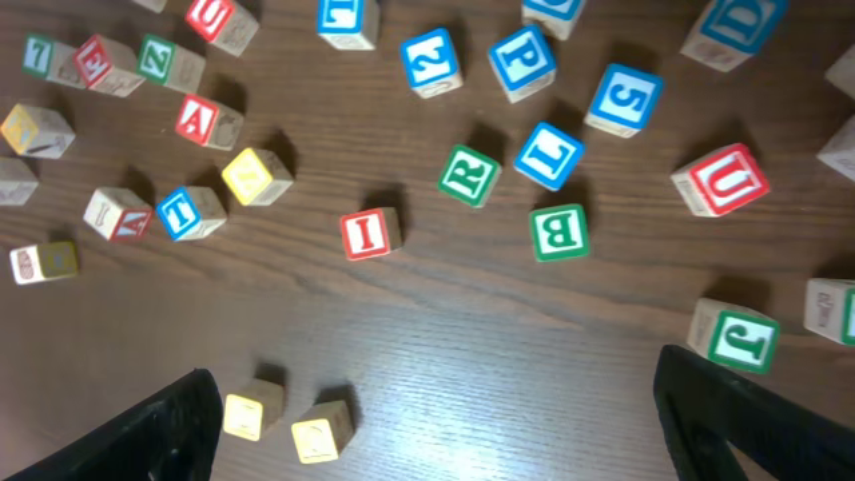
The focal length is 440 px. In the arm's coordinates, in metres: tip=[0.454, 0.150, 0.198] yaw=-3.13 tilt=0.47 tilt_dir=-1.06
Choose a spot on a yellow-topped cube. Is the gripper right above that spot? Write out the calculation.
Yellow-topped cube: at (254, 406)
Going straight down, the gripper lands at: (496, 285)
Error right in the image ≈ -0.170 m
Error up in the image ≈ -0.092 m
Image right, in the arm's axes = (cos(yaw), sin(yaw)) = (cos(-3.13), sin(-3.13)) = (-1.000, -0.012)
Image up, in the arm's axes = (-sin(yaw), cos(yaw)) = (0.012, -1.000)
Move = error right × image right + error up × image up = -0.170 × (-1.000, -0.012) + (-0.092) × (0.012, -1.000) = (0.169, 0.094) m
Goal = tip + move = (0.454, 0.150) + (0.169, 0.094) = (0.623, 0.244) m
Length of the move = √(0.169² + 0.094²) = 0.193 m
Lined up (within 0.02 m)? 0.193 ≥ 0.02, so no
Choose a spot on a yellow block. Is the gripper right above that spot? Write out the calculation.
Yellow block: at (247, 178)
Going straight down, the gripper lands at: (496, 285)
Error right in the image ≈ -0.168 m
Error up in the image ≈ 0.072 m
Image right, in the arm's axes = (cos(yaw), sin(yaw)) = (cos(-3.13), sin(-3.13)) = (-1.000, -0.012)
Image up, in the arm's axes = (-sin(yaw), cos(yaw)) = (0.012, -1.000)
Move = error right × image right + error up × image up = -0.168 × (-1.000, -0.012) + 0.072 × (0.012, -1.000) = (0.169, -0.070) m
Goal = tip + move = (0.454, 0.150) + (0.169, -0.070) = (0.623, 0.080) m
Length of the move = √(0.169² + (-0.070)²) = 0.183 m
Lined up (within 0.02 m)? 0.183 ≥ 0.02, so no
